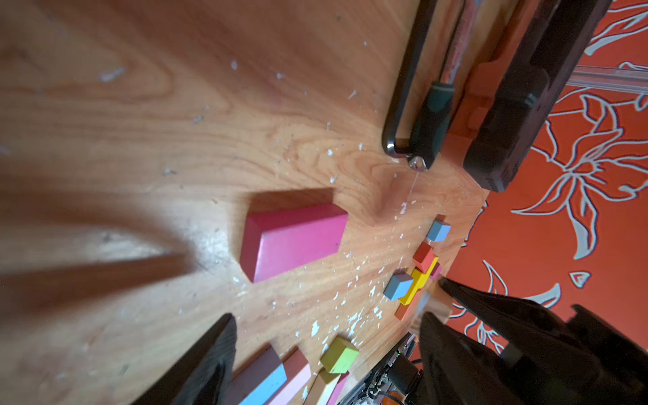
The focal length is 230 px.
**Question:** How much distance separates the camera from the magenta block at (294,242) (mm)?
**Answer:** Around 113 mm.

**Question:** what correction lines the end effector up with the magenta block at (294,242)? horizontal and vertical
In mm, please.
**Answer:** 16 mm to the left, 18 mm up.

